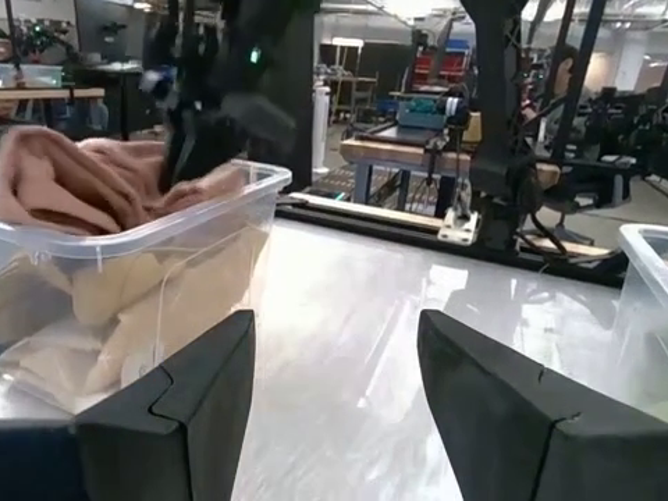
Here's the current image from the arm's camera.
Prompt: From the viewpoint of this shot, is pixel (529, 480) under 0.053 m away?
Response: No

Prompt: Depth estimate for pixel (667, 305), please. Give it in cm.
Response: 24 cm

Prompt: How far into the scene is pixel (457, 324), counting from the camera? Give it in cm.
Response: 10 cm

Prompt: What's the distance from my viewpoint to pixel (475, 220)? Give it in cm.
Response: 78 cm

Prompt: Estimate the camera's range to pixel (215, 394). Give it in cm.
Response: 7 cm

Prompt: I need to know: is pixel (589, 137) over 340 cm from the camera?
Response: No

